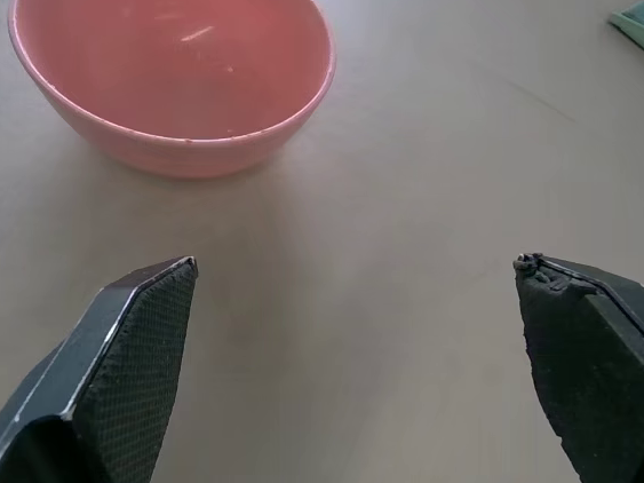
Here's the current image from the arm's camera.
Q1. Tell me how far into the scene the point at 636,402 sits, measured from the camera.
A1. approx. 63 mm

Q2. The point at 199,108 — depth?
A2. approx. 220 mm

Q3. Distance of the point at 263,371 from the lens?
A3. approx. 173 mm

Q4. Is the point at 467,77 or the point at 132,173 the nearer one?
A4. the point at 132,173

Q5. Compute the depth of the point at 142,144 in camera coordinates.
A5. approx. 159 mm

Q6. Say the depth of the point at 110,343.
A6. approx. 65 mm

Q7. Based on this photo, what's the distance between the point at 142,144 and the point at 110,343?
A7. approx. 111 mm

Q8. The point at 263,371 from the point at 199,108, distance?
A8. approx. 128 mm

